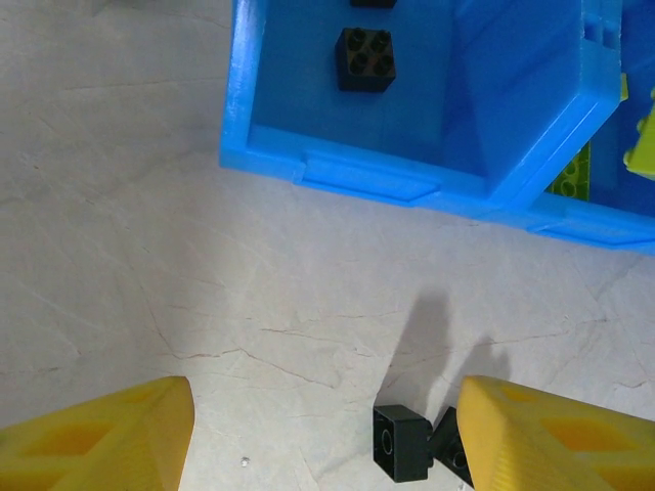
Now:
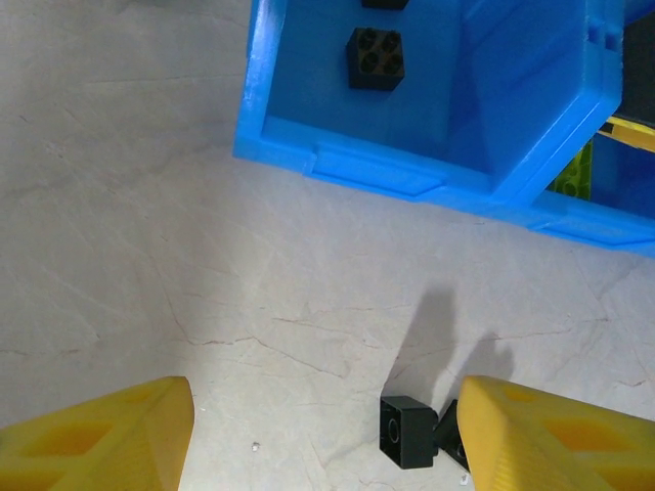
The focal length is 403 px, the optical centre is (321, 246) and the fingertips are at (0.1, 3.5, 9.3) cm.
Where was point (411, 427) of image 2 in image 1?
[404, 438]
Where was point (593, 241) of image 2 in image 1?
[591, 242]
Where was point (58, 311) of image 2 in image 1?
[37, 328]
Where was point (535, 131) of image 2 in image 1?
[532, 133]
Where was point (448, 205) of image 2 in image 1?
[444, 209]
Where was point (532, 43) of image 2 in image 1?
[527, 41]
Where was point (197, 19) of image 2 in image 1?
[175, 21]
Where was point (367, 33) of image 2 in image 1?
[356, 33]
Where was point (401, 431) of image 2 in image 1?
[395, 442]
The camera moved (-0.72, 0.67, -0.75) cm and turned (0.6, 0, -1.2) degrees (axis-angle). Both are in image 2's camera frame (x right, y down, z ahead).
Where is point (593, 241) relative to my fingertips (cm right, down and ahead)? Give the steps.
Same point in image 1: (591, 242)
Lens distortion: small, but the parallax is too slight for a reliable depth
Depth ≈ 27.2 cm
Right of the camera ≈ 18.6 cm
Down from the camera ≈ -0.3 cm
Offset = (right, down, depth) - fingertips = (18.6, -0.3, 27.2) - (0.1, 3.5, 9.3) = (18.5, -3.8, 17.9) cm
If I closed now, would that point be between the fingertips? no
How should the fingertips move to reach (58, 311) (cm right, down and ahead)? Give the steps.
Same point in image 1: (37, 328)
Lens distortion: small
Without the rotation = (37, 328) rotated by (-0.6, 0, 1.2) degrees = (35, 326)
Parallax in x = 35 - 58 = -23 px
Pixels from centre = 35 - 321 = -286 px
Depth = (focal length · move right - pixels from centre · move ahead) / parallax = (403 · (-0.72) - (-286) · (-0.75)) / (-23) = (-290.16 - 214.5) / (-23) = -504.66 / (-23) = 21.9 cm
Right of the camera ≈ -14.5 cm
Down from the camera ≈ 3.6 cm
Offset = (right, down, depth) - fingertips = (-14.5, 3.6, 21.9) - (0.1, 3.5, 9.3) = (-14.6, 0.1, 12.6) cm
If I closed now, would that point be between the fingertips? no
